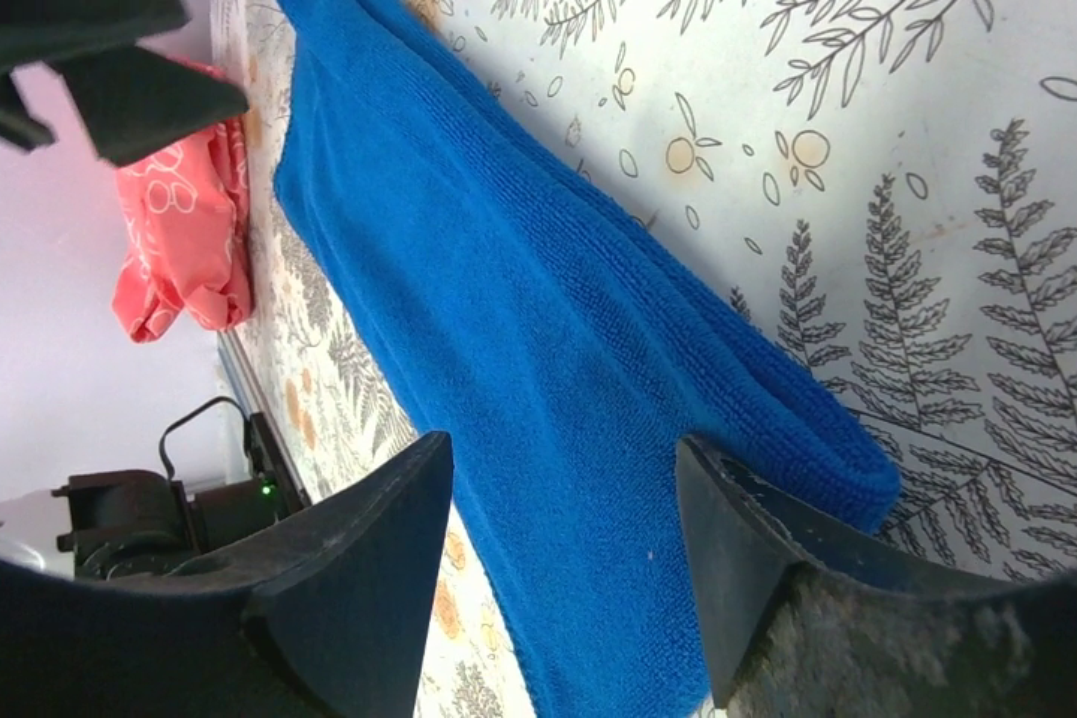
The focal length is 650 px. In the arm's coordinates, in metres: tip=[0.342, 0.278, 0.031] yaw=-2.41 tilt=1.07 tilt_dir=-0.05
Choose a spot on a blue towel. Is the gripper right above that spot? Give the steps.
Blue towel: at (558, 347)
Spot straight below the gripper: (636, 423)
Error right in the picture ≈ -0.034 m
Error up in the picture ≈ 0.014 m
Picture right, in the arm's axes = (cos(yaw), sin(yaw)) = (cos(-2.41), sin(-2.41)) = (-0.744, -0.668)
Picture up, in the arm's axes = (-sin(yaw), cos(yaw)) = (0.668, -0.744)
Move = error right × picture right + error up × picture up = -0.034 × (-0.744, -0.668) + 0.014 × (0.668, -0.744) = (0.035, 0.012) m
New position = tip + move = (0.342, 0.278) + (0.035, 0.012) = (0.377, 0.290) m
Distance to move = √(0.035² + 0.012²) = 0.037 m
Lined up (within 0.02 m)? 0.037 ≥ 0.02, so no
